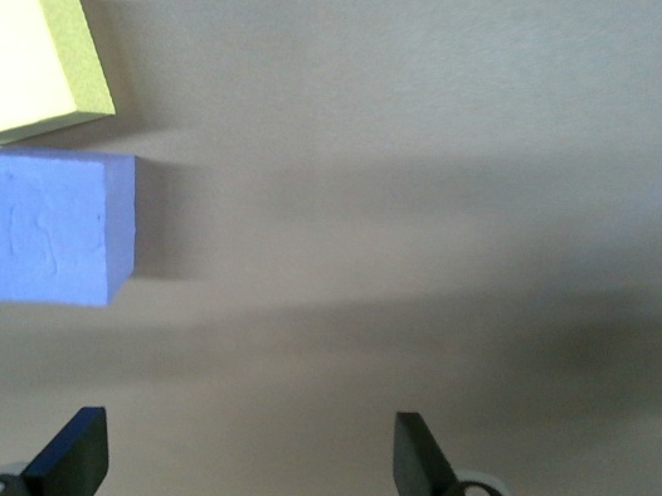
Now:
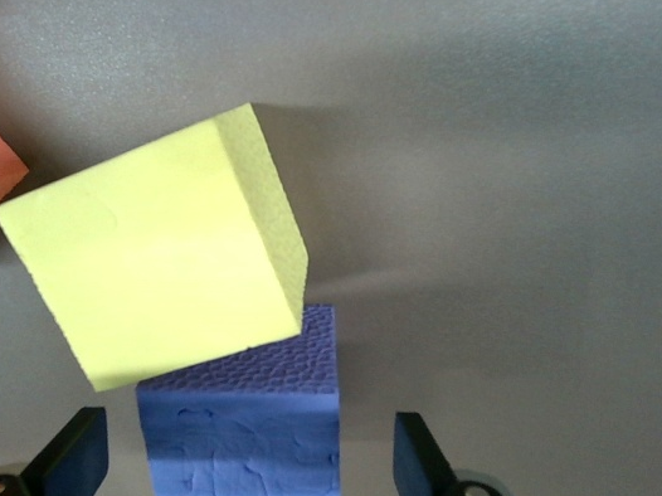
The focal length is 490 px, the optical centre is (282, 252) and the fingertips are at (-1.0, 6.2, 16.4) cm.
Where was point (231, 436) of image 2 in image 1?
[26, 196]
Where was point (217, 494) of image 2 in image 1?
[13, 247]
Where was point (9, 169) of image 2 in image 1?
out of view
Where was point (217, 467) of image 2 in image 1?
[14, 223]
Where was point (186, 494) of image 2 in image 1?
out of view
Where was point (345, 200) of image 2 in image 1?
[143, 68]
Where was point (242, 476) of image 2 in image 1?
[33, 231]
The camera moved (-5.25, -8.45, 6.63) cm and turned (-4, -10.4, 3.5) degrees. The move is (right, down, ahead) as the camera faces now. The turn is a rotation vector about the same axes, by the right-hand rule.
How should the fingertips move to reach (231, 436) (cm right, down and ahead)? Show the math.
Match in image 1: (26, 196)
Lens distortion: small
Corrected for the turn = (26, 196) rotated by (4, 10.4, -3.5) degrees = (125, 179)
Disparity in y = 179 - 436 = -257 px
Pixels from centre = 179 - 252 = -73 px
Depth = (focal length * move down - pixels from centre * move ahead) / disparity = (490 * (-8.45) - (-73) * 6.63) / (-257) = (-4140.5 - (-483.99)) / (-257) = -3656.51 / (-257) = 14.2 cm
Right of the camera = (x - centre x) * depth / focal length = (231 - 282) * 14.2 / 490 = -1.5 cm
Down from the camera = (y - centre y) * depth / focal length = (436 - 252) * 14.2 / 490 = 5.3 cm
From the fingertips = (right, down, depth) - fingertips = (-1.5, 5.3, 14.2) - (-1.0, 6.2, 16.4) = (-0.5, -0.9, -2.2) cm
Would the fingertips close on that exact spot? maybe
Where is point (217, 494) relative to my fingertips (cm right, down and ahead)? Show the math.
Match in image 1: (13, 247)
Lens distortion: small
Corrected for the turn = (13, 247) rotated by (4, 10.4, -3.5) degrees = (118, 227)
Disparity in y = 227 - 494 = -267 px
Pixels from centre = 227 - 252 = -25 px
Depth = (focal length * move down - pixels from centre * move ahead) / disparity = (490 * (-8.45) - (-25) * 6.63) / (-267) = (-4140.5 - (-165.75)) / (-267) = -3974.75 / (-267) = 14.9 cm
Right of the camera = (x - centre x) * depth / focal length = (217 - 282) * 14.9 / 490 = -2.0 cm
Down from the camera = (y - centre y) * depth / focal length = (494 - 252) * 14.9 / 490 = 7.4 cm
From the fingertips = (right, down, depth) - fingertips = (-2.0, 7.4, 14.9) - (-1.0, 6.2, 16.4) = (-1.0, 1.2, -1.5) cm
Would the fingertips close on that exact spot? maybe
